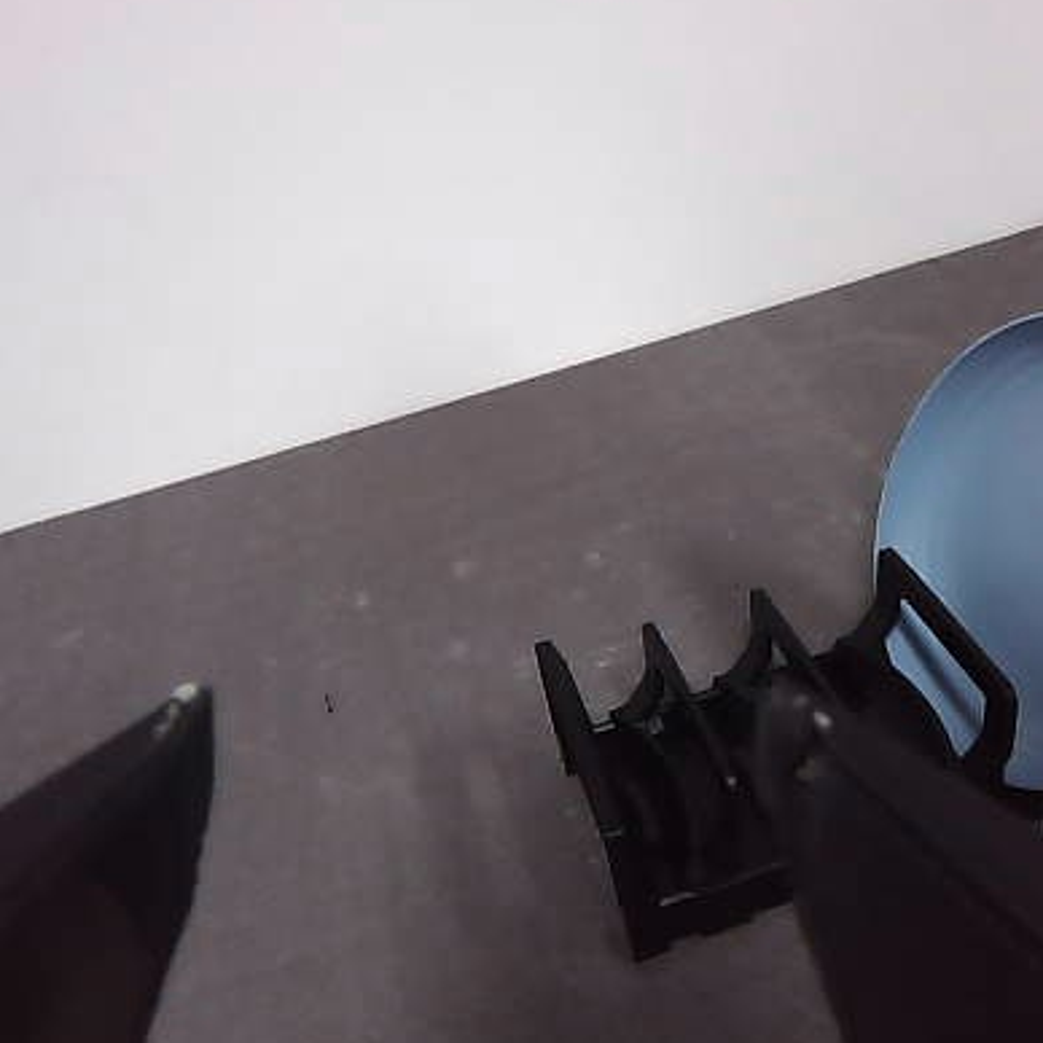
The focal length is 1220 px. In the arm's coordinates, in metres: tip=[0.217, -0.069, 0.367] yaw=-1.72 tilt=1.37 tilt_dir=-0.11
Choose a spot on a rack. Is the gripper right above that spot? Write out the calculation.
Rack: at (673, 772)
Going straight down, the gripper lands: below the picture
Offset right in the picture ≈ 0.021 m
Offset up in the picture ≈ 0.298 m
Picture right, in the arm's axes = (cos(yaw), sin(yaw)) = (cos(-1.72), sin(-1.72)) = (-0.149, -0.989)
Picture up, in the arm's axes = (-sin(yaw), cos(yaw)) = (0.989, -0.149)
Move = offset right × picture right + offset up × picture up = 0.021 × (-0.149, -0.989) + 0.298 × (0.989, -0.149) = (0.292, -0.065) m
New position = tip + move = (0.217, -0.069) + (0.292, -0.065) = (0.509, -0.134) m
Distance to move = √(0.292² + (-0.065)²) = 0.299 m
Lined up (within 0.02 m)? 0.299 ≥ 0.02, so no
